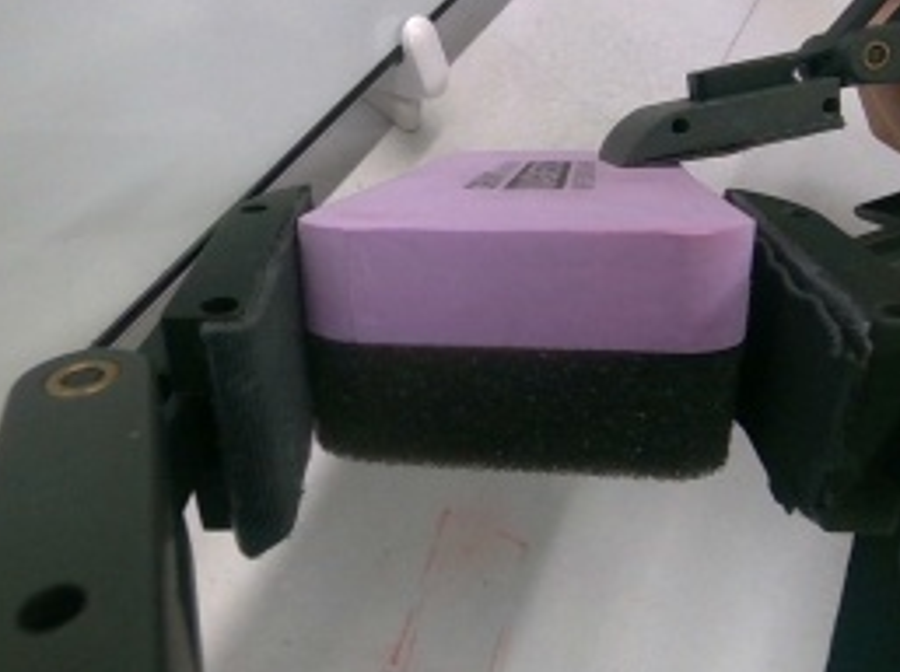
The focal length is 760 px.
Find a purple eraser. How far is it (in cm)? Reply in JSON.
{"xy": [513, 250], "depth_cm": 8.4}
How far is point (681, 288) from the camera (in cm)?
8.2
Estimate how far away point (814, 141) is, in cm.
31.3
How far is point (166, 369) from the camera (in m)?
0.082
